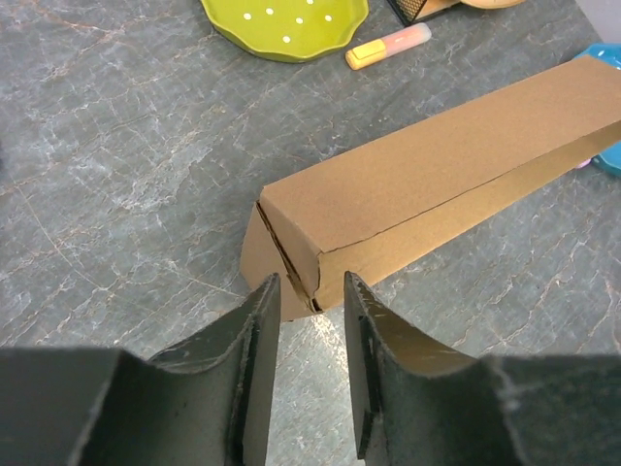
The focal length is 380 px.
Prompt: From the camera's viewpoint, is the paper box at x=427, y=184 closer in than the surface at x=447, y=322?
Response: Yep

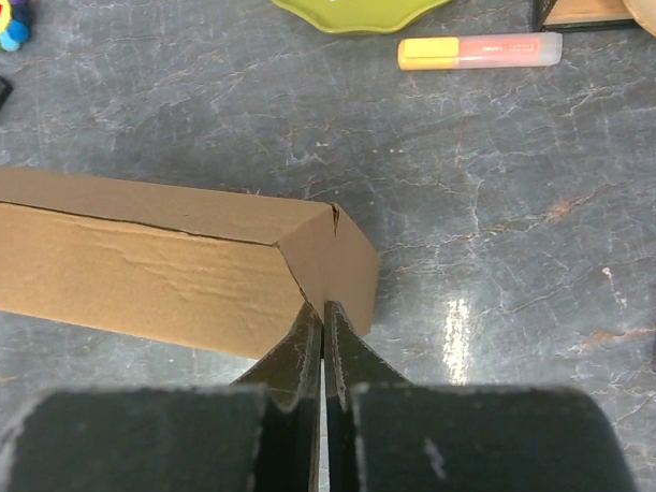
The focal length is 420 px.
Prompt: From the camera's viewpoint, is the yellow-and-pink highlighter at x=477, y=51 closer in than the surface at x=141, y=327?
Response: Nope

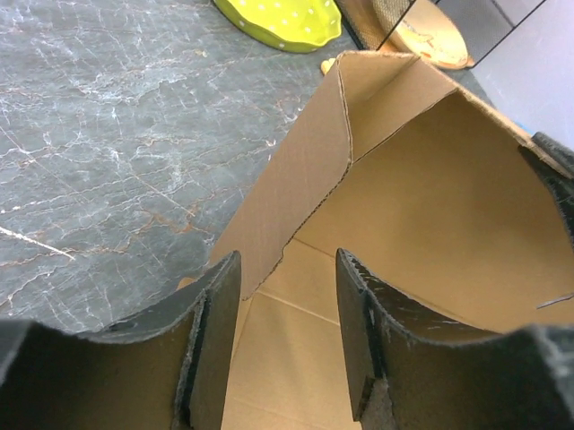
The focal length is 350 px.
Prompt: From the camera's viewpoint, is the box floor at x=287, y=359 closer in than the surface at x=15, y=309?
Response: Nope

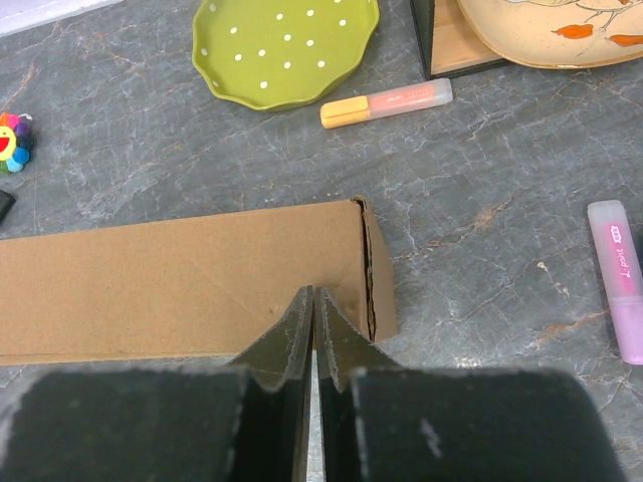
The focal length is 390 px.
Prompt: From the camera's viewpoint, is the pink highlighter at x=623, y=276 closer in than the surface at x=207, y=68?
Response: Yep

